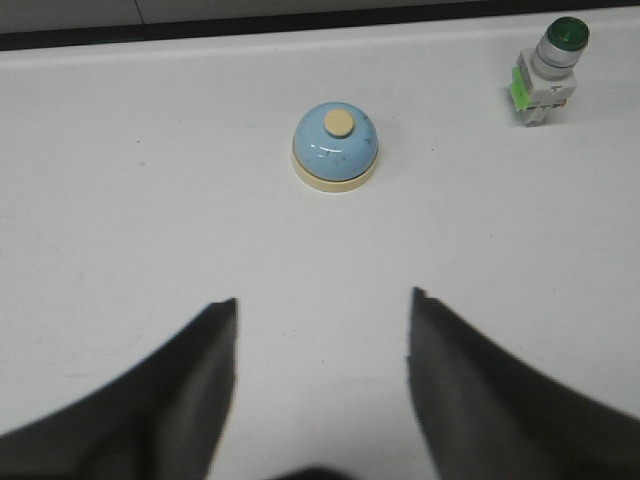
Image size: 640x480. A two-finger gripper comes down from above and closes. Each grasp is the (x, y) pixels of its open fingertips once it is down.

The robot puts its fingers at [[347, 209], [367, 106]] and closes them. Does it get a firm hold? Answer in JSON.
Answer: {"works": true}

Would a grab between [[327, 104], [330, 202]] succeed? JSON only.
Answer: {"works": true}

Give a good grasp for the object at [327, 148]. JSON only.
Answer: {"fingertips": [[278, 148], [390, 157]]}

